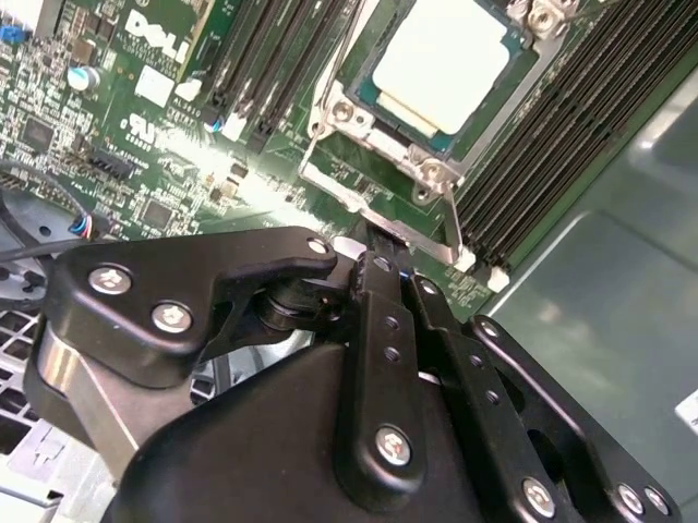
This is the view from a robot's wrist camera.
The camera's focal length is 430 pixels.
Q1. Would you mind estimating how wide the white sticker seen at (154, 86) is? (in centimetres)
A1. 1.3 centimetres

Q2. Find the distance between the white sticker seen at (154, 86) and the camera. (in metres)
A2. 0.180 metres

